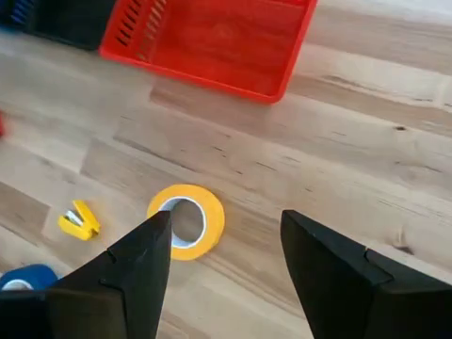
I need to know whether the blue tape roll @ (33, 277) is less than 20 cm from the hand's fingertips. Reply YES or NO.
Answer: NO
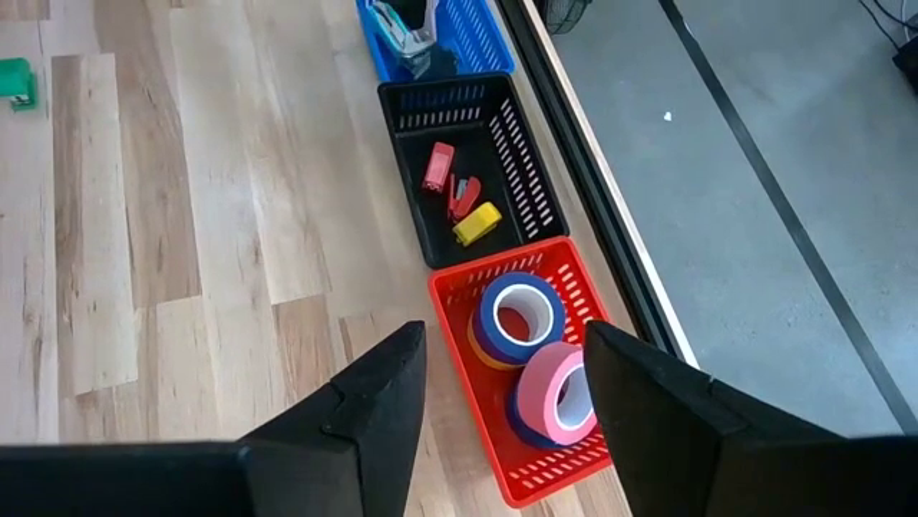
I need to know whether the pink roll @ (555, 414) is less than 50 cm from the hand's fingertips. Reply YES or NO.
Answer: YES
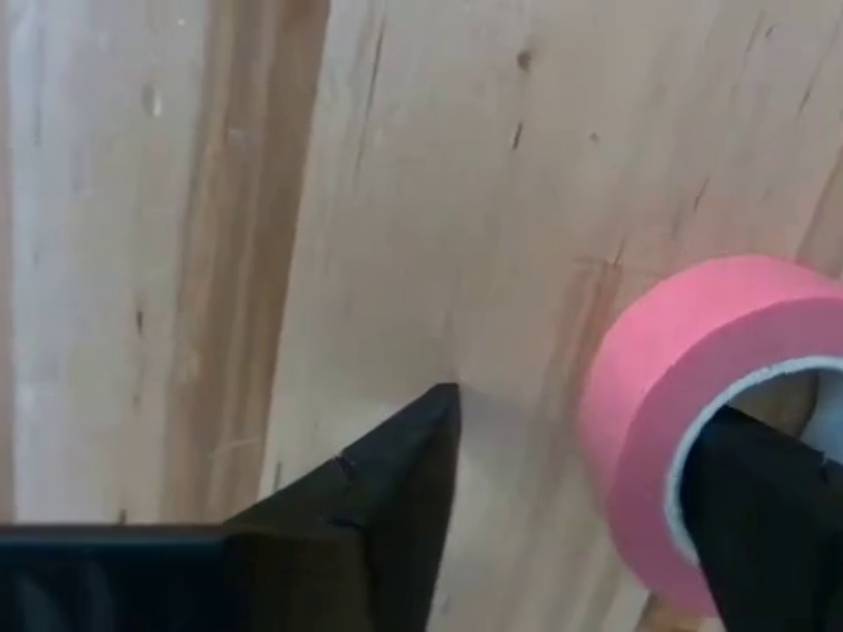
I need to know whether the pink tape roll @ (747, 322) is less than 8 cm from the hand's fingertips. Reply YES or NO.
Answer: YES
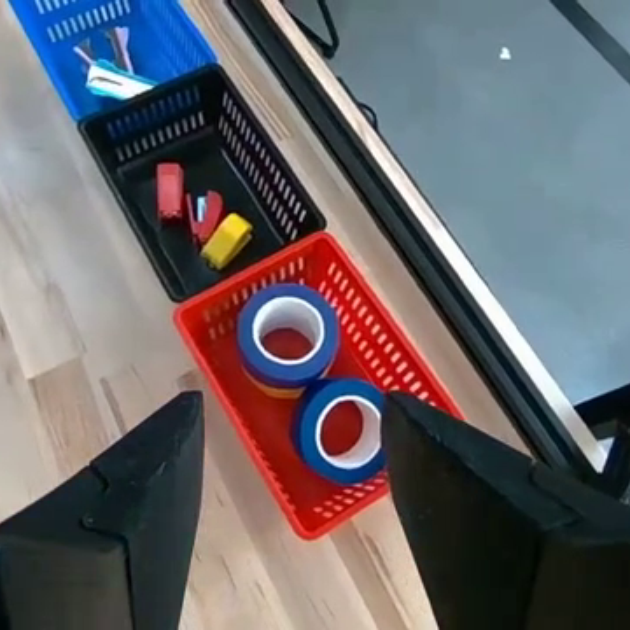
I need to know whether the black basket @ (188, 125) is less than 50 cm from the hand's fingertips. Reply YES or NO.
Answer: YES
